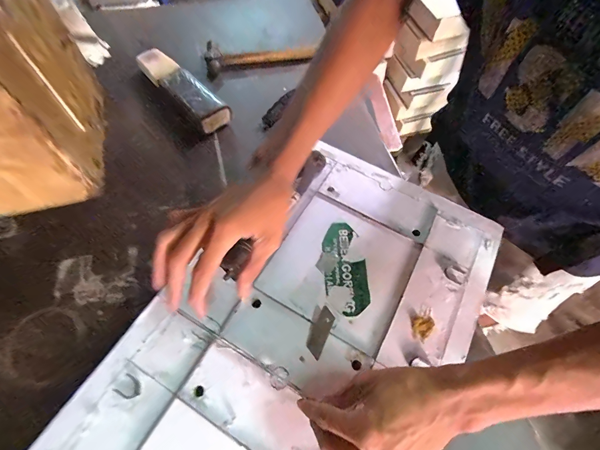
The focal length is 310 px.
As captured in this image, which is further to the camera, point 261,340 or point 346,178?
point 346,178

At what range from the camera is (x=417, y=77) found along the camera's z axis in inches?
45.72

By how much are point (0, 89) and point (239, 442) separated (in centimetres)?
32.6

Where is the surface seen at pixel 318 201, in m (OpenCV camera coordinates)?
(0.026, -0.032, 0.428)

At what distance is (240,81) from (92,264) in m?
0.40

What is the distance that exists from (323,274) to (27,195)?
285 mm

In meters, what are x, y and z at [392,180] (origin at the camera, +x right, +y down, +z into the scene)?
(0.137, -0.065, 0.454)

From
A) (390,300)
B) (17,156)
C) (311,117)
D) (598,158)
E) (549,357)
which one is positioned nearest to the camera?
(17,156)

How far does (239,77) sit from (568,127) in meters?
0.51

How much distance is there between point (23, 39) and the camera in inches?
6.75

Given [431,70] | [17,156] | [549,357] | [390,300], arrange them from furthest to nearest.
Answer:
[431,70], [390,300], [549,357], [17,156]

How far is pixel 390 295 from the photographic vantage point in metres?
0.37

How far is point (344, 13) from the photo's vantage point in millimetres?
335

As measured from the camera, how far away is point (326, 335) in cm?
34.4

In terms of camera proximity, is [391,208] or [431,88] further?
[431,88]

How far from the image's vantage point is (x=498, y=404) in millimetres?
247

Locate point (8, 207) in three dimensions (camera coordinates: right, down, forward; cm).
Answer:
(-20.4, -1.2, 21.6)

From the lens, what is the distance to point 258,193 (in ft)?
0.94

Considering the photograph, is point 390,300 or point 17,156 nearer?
point 17,156

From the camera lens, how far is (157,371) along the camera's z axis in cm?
32.2

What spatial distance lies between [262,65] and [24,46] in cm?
47.0

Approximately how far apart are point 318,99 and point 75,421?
40.0cm

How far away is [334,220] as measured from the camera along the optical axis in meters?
0.42
